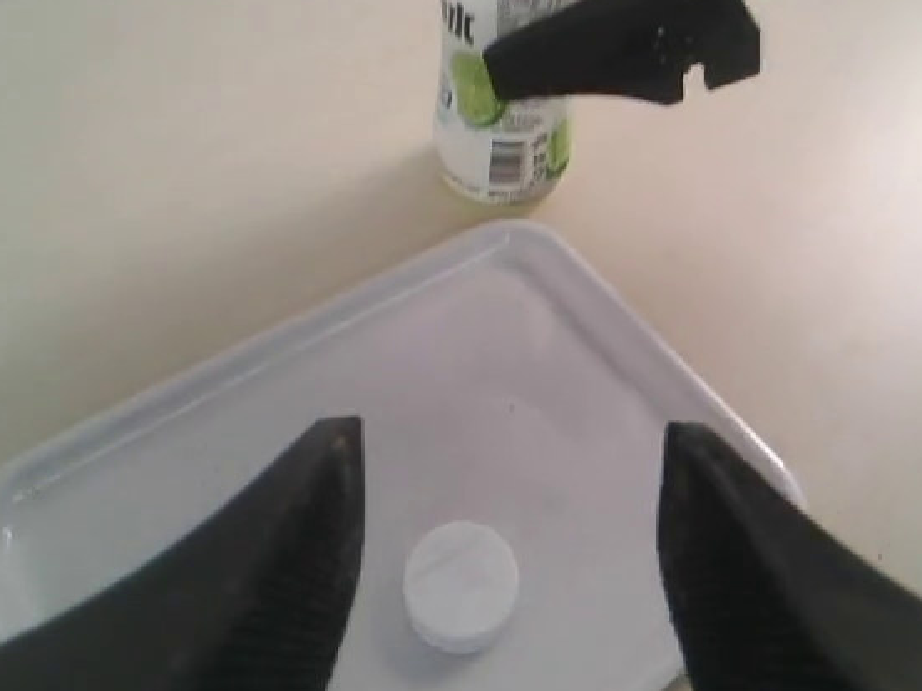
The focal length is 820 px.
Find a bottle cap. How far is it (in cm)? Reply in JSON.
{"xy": [461, 584], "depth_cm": 26.8}
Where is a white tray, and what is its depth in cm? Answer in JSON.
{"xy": [532, 333], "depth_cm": 33.7}
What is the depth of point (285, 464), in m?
0.099
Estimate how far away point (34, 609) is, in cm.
26.5
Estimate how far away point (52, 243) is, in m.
0.354
